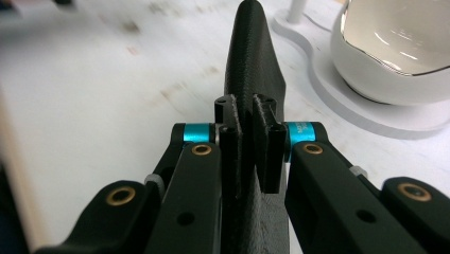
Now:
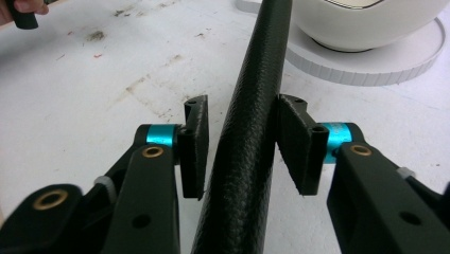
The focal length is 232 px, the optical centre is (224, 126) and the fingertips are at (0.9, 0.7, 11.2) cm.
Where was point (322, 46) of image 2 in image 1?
[353, 90]
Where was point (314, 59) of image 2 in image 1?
[346, 103]
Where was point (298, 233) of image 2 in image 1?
out of view
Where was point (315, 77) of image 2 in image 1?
[343, 119]
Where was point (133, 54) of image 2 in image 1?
[168, 57]
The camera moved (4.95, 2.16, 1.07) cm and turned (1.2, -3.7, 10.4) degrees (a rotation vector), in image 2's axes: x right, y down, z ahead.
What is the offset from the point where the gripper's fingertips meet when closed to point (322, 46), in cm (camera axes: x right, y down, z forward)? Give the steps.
Same point in image 1: (353, 90)
Lens distortion: small
Without the rotation = (353, 90) rotated by (-1.2, 3.7, -10.4) degrees = (364, 69)
Parallax in x = 364 - 322 = 42 px
Pixels from centre = 364 - 224 = 140 px
Depth = (focal length * move right - pixels from centre * move ahead) / parallax = (232 * 4.95 - 140 * 1.07) / 42 = (1148.4 - 149.8) / 42 = 998.6 / 42 = 23.8 cm
Right of the camera ~ 10.1 cm
Down from the camera ~ -8.4 cm
Offset = (right, down, depth) - fingertips = (10.1, -8.4, 23.8) - (0.9, 0.7, 11.2) = (9.2, -9.1, 12.6) cm
If I closed now, would that point be between the fingertips? no
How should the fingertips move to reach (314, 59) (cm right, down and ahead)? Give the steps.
Same point in image 1: (346, 103)
Lens distortion: small
Without the rotation = (346, 103) rotated by (-1.2, 3.7, -10.4) degrees = (359, 83)
Parallax in x = 359 - 314 = 45 px
Pixels from centre = 359 - 224 = 135 px
Depth = (focal length * move right - pixels from centre * move ahead) / parallax = (232 * 4.95 - 135 * 1.07) / 45 = (1148.4 - 144.45) / 45 = 1003.95 / 45 = 22.3 cm
Right of the camera = (x - centre x) * depth / focal length = (314 - 224) * 22.3 / 232 = 8.7 cm
Down from the camera = (y - centre y) * depth / focal length = (59 - 126) * 22.3 / 232 = -6.4 cm
Offset = (right, down, depth) - fingertips = (8.7, -6.4, 22.3) - (0.9, 0.7, 11.2) = (7.8, -7.1, 11.1) cm
If I closed now, would that point be between the fingertips? no
